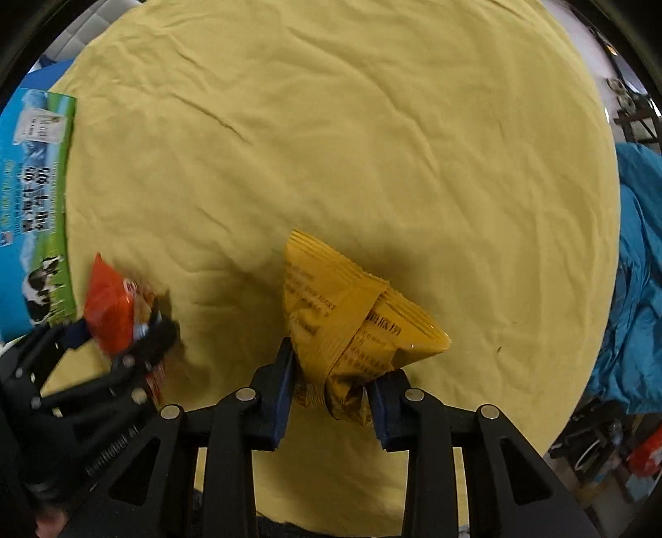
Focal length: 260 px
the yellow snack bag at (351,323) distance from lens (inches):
3.1
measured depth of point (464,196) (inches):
3.8
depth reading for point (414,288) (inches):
4.3
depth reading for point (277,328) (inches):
4.8
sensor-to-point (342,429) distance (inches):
5.2
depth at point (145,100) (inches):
4.2
